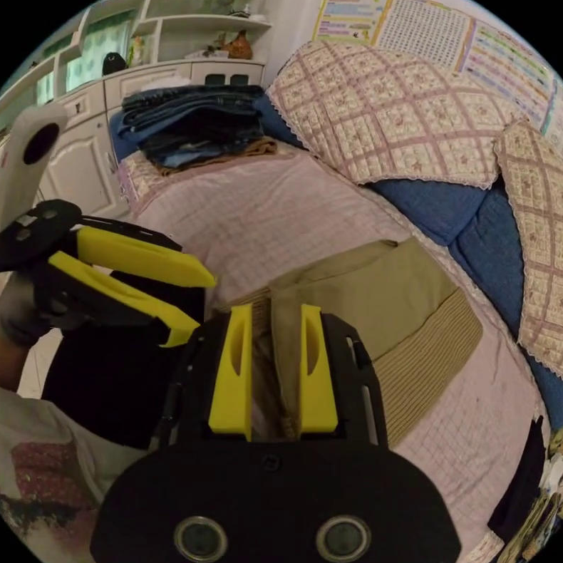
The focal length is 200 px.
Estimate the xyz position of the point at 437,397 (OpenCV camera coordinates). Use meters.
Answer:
(0.275, 0.191, 0.244)

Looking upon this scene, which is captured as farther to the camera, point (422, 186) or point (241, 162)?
point (241, 162)

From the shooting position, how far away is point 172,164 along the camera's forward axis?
542 millimetres

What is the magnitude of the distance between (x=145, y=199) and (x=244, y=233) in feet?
1.188

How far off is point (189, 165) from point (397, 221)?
2.279 feet

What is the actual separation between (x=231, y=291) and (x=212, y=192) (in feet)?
1.038

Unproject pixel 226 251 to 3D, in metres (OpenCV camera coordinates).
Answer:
(-0.102, -0.056, 0.366)

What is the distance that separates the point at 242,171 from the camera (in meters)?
0.574

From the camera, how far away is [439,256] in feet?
1.710

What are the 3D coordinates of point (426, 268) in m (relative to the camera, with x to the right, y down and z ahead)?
(0.282, -0.035, 0.332)

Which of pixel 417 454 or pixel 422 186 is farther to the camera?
pixel 422 186

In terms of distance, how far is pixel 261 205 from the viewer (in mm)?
470

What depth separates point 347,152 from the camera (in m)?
0.626

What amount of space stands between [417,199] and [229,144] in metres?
0.664

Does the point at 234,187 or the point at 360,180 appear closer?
the point at 234,187

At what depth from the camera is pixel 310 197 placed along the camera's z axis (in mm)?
534

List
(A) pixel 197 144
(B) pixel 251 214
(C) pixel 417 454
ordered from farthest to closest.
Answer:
(A) pixel 197 144 → (B) pixel 251 214 → (C) pixel 417 454

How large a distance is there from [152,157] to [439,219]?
94.2cm

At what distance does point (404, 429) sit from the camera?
0.215 m

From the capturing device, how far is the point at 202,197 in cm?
46.7

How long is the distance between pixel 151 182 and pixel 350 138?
680 mm

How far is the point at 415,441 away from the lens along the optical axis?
20.3 cm

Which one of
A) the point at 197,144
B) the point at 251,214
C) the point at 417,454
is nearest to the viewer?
the point at 417,454
